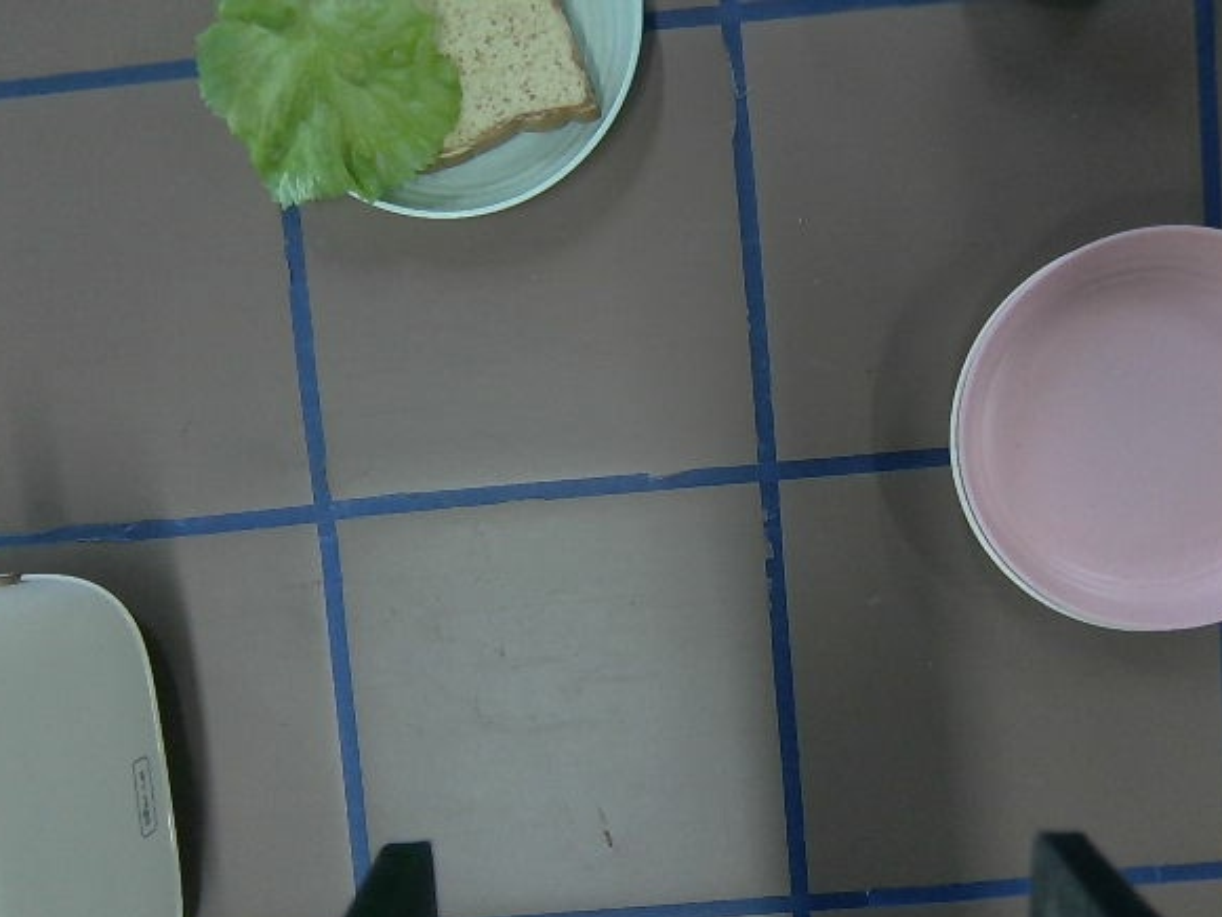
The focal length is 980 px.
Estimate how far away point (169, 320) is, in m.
0.528
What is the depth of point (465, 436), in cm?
52.8
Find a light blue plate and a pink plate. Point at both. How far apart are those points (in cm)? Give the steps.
Light blue plate: at (531, 162), depth ≈ 50.9 cm
Pink plate: at (1134, 432), depth ≈ 51.4 cm
Difference in the image plane ≈ 34.7 cm
Depth difference = 51.4 − 50.9 = 0.5 cm
Distance = √(difference in the image plane² + depth difference²) = √(34.7² + 0.5²) = 34.7 cm
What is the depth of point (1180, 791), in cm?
53.3
